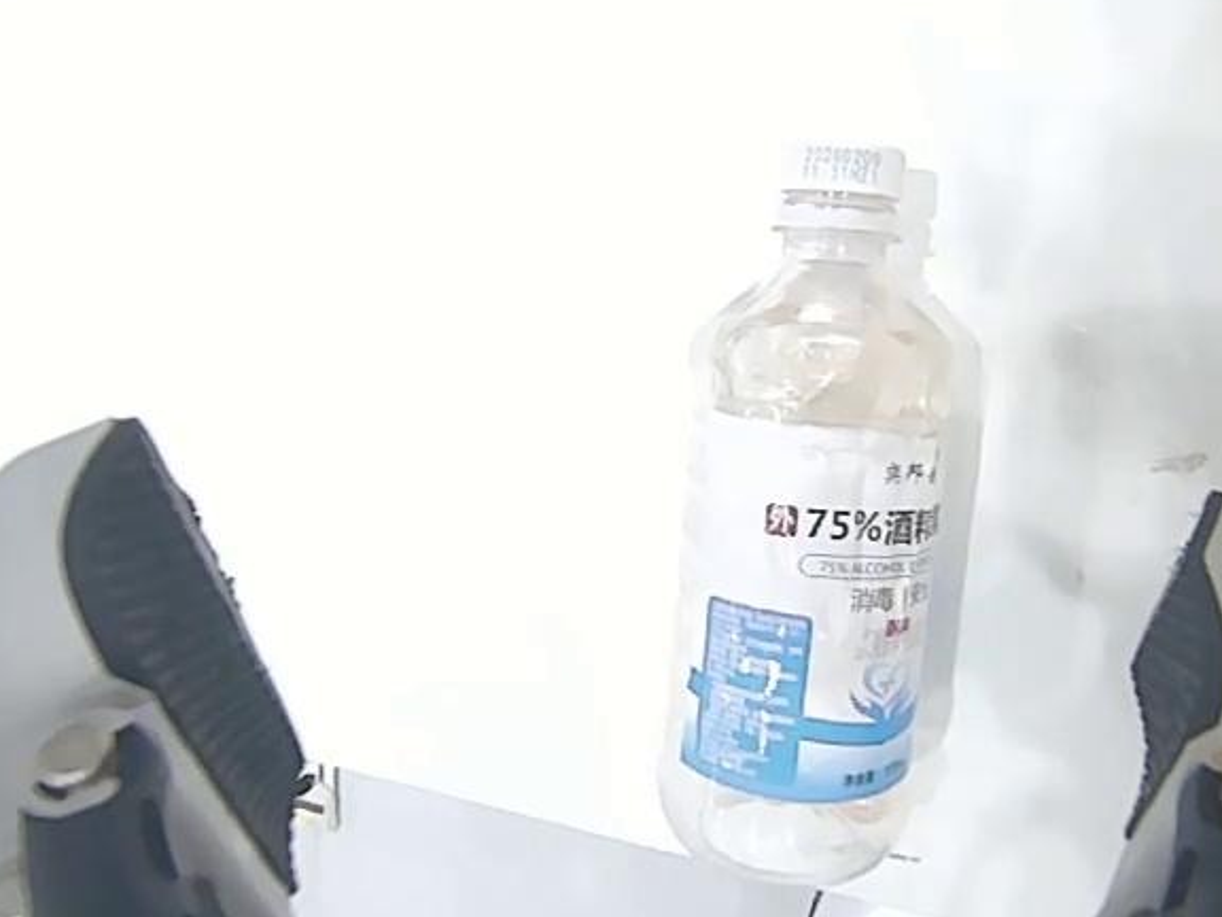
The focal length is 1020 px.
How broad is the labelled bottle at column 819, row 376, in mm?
58
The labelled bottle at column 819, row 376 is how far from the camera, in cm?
23.0
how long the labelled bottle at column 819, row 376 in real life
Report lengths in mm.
176
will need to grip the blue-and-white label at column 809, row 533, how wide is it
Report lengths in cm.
5.6
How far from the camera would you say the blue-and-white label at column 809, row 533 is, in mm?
230
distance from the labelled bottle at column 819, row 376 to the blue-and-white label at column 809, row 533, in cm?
3.5
